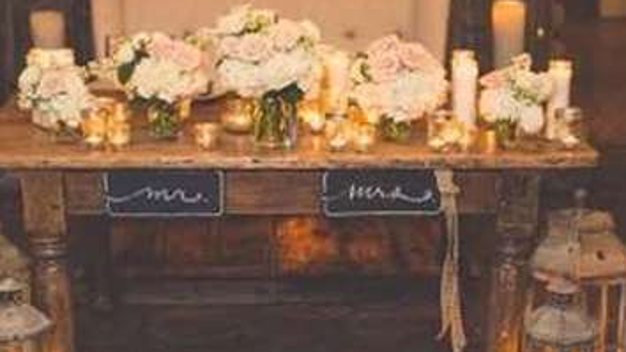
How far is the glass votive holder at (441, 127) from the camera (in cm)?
366.8
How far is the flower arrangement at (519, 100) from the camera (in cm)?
361.9
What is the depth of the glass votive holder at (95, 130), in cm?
369.7
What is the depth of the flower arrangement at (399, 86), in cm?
367.4
